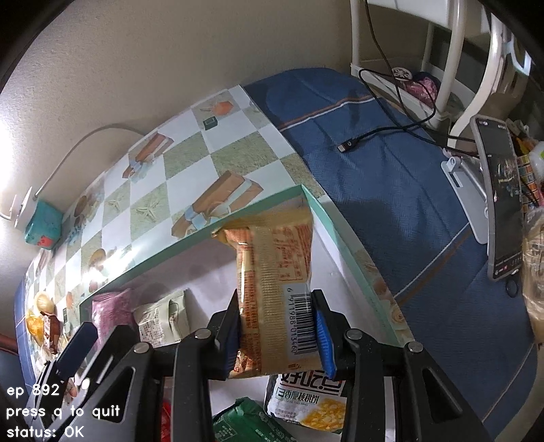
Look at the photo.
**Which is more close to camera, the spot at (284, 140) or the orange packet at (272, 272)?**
the orange packet at (272, 272)

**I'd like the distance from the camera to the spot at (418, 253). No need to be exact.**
6 inches

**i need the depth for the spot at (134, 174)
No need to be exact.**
10 inches

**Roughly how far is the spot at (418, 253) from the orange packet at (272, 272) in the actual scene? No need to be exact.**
5 inches

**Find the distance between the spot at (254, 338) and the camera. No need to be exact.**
4 inches

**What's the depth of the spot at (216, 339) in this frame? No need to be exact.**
3 inches

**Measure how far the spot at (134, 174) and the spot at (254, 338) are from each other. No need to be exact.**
12 inches

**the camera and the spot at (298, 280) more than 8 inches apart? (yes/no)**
no

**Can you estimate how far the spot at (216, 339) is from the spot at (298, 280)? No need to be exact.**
2 inches

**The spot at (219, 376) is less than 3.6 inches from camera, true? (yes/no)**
yes

